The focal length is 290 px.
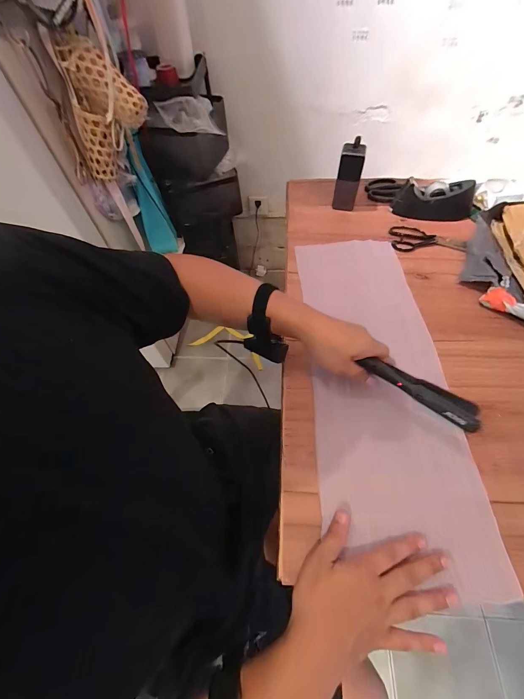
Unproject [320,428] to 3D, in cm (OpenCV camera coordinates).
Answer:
(9.0, 12.2, 43.7)

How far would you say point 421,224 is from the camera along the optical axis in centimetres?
69.7

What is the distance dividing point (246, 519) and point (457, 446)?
382 mm

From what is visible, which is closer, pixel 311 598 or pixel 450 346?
pixel 311 598

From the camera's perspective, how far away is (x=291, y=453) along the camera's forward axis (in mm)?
415

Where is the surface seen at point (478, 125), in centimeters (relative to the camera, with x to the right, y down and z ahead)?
(76.7, -78.7, 102.9)

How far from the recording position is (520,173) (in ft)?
3.665

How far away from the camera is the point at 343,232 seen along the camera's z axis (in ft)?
2.236

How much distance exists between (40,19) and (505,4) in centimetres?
115.6

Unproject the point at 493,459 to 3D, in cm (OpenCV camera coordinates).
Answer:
(32.6, 15.6, 39.6)

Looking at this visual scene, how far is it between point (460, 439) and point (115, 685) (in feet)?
1.693

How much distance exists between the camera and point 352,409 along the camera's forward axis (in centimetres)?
44.9

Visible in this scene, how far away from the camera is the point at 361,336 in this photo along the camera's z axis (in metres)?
0.416

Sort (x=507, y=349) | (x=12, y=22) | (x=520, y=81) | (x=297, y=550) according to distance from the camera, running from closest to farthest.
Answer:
(x=297, y=550)
(x=507, y=349)
(x=12, y=22)
(x=520, y=81)

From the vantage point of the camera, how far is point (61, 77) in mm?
633

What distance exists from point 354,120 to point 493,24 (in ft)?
1.347

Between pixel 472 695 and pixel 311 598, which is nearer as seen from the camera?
pixel 311 598

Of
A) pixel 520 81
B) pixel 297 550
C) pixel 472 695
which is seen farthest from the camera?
pixel 520 81

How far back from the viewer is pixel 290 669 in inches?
10.32

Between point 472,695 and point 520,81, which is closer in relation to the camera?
point 472,695

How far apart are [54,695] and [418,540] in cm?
42.8

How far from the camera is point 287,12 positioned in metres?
0.907

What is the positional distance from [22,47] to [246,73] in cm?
77.9
